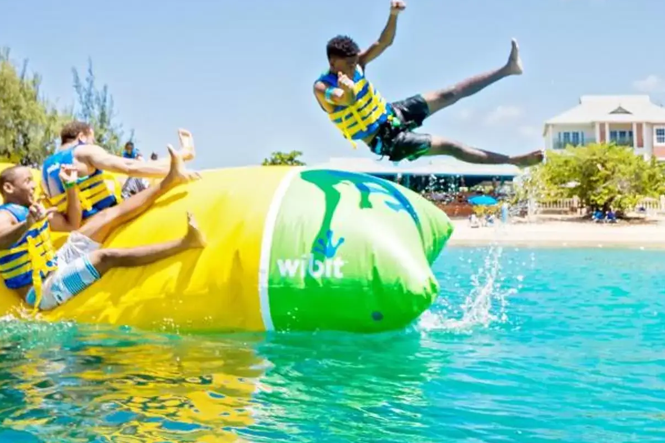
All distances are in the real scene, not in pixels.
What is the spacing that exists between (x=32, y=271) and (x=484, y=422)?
4352mm

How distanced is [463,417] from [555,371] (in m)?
1.66

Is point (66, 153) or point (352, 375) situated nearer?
point (352, 375)

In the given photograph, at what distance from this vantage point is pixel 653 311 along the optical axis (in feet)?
35.1

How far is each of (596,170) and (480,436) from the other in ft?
129

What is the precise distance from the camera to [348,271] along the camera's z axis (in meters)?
6.91

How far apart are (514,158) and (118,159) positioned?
11.6 feet

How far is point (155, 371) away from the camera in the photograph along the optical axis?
249 inches

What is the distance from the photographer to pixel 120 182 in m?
8.34

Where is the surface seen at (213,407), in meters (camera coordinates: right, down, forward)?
(-0.68, 1.08, 5.29)

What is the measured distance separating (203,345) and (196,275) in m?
0.57

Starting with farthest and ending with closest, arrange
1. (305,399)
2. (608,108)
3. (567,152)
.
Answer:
(608,108)
(567,152)
(305,399)

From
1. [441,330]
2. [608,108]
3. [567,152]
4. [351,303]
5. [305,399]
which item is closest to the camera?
[305,399]

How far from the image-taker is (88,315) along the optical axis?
7664 mm

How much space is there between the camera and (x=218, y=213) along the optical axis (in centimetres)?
737

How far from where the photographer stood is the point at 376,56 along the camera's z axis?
23.3 ft

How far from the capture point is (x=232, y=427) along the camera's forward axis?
4.86 m

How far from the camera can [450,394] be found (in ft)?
18.6

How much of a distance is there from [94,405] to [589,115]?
61039 mm

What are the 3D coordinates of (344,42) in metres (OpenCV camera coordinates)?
(0.11, -1.51, 7.00)

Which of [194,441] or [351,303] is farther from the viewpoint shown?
[351,303]

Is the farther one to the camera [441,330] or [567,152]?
[567,152]

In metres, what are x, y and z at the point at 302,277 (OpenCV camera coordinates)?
(-0.22, 0.43, 6.98)
